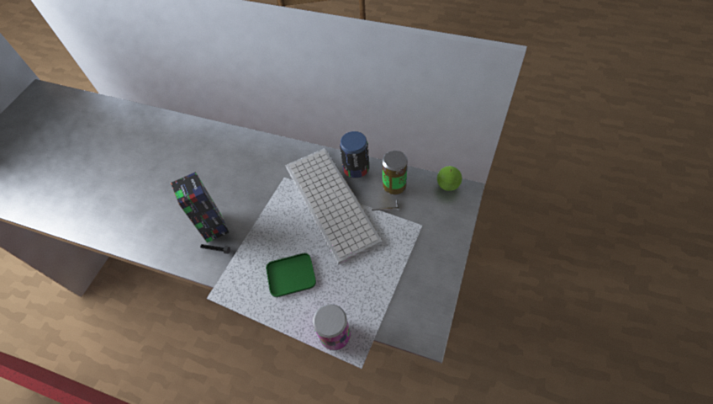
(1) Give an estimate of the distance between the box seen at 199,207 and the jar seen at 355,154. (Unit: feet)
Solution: 1.4 ft.
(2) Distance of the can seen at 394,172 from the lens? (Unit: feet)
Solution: 3.9 ft.
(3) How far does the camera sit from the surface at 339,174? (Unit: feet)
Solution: 4.3 ft.
